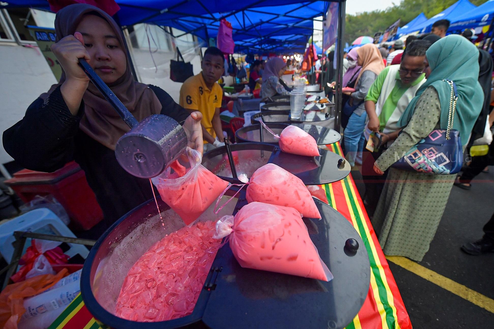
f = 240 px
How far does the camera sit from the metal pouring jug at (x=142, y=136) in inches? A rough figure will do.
18
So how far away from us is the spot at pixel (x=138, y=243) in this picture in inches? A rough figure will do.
26
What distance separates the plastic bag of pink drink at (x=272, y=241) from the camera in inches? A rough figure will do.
19
